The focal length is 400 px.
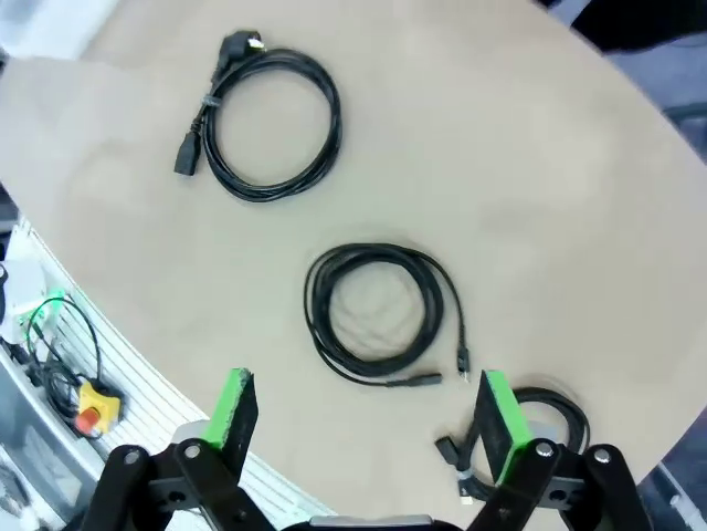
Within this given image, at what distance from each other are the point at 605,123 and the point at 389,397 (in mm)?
361

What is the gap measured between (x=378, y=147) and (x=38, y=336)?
76.7 cm

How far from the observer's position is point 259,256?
40.6cm

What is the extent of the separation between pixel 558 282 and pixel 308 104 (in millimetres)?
303

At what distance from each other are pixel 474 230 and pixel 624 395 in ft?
0.841

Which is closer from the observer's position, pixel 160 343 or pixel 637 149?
pixel 637 149

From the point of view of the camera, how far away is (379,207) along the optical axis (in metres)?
0.377

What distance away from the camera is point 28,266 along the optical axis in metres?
0.622

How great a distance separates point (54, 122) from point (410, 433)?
636 millimetres

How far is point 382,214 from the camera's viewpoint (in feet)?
1.240

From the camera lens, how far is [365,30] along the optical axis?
350mm

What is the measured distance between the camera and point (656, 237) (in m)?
0.329

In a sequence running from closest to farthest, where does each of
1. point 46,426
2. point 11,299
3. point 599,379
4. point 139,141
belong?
point 599,379
point 139,141
point 11,299
point 46,426

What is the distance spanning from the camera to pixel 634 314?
34.5cm

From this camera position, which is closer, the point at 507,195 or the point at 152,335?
the point at 507,195

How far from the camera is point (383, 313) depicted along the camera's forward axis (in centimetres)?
39.2

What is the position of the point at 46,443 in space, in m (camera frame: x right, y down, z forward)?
(-0.697, 0.379, 0.654)

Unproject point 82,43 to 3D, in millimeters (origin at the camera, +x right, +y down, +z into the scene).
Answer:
(-382, -326, 398)

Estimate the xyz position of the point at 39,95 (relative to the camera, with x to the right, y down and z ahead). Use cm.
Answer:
(-49.2, -28.1, 43.5)

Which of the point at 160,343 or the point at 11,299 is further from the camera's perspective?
the point at 11,299

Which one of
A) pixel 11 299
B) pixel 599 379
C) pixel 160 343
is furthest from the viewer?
pixel 11 299

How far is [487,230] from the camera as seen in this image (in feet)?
1.190

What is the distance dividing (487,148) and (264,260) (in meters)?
0.248
